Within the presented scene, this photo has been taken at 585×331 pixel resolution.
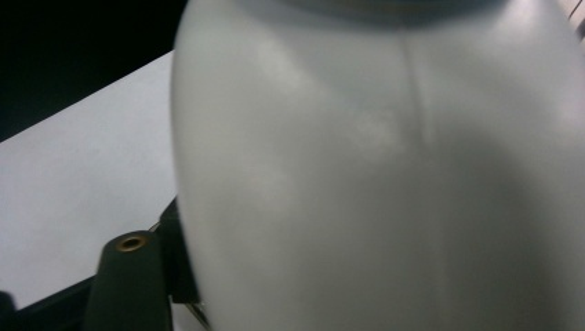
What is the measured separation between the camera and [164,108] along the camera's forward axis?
330mm

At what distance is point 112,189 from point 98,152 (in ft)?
0.176

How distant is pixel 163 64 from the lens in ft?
1.254

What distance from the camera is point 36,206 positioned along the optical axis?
259 millimetres

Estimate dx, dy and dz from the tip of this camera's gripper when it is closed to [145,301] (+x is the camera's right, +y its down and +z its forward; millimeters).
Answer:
(-35, 18, -59)

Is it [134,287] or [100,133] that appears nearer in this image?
[134,287]

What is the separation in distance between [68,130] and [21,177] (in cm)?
6.2

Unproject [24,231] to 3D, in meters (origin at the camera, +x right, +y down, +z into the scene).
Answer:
(-0.220, 0.054, 0.245)

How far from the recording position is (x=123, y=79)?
0.366 metres

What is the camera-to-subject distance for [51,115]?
1.105 feet

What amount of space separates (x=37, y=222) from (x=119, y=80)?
0.190 metres

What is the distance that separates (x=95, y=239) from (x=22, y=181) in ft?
0.359

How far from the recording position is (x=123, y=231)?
0.242 meters

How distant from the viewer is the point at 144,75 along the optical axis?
0.369m

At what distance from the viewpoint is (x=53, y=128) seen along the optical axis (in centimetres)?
31.6

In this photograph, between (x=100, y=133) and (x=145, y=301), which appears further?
(x=100, y=133)

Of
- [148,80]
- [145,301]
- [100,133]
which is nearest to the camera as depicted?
[145,301]

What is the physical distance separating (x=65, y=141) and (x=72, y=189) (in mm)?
68

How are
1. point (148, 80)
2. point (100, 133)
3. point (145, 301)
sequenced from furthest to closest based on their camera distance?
point (148, 80), point (100, 133), point (145, 301)

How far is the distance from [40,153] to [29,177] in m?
0.028

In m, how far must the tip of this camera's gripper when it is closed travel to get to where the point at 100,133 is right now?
0.290

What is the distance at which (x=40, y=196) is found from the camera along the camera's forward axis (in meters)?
0.265

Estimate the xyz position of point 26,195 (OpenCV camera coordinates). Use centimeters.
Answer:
(-23.8, 2.7, 26.7)

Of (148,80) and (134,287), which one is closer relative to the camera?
(134,287)

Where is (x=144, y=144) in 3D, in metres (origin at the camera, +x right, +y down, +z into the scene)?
(-0.148, -0.021, 0.299)

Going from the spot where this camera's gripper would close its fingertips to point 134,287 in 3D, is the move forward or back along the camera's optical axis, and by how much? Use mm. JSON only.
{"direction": "back", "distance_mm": 56}

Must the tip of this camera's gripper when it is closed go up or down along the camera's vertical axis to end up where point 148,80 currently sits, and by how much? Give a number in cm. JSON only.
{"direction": "up", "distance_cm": 10.9}
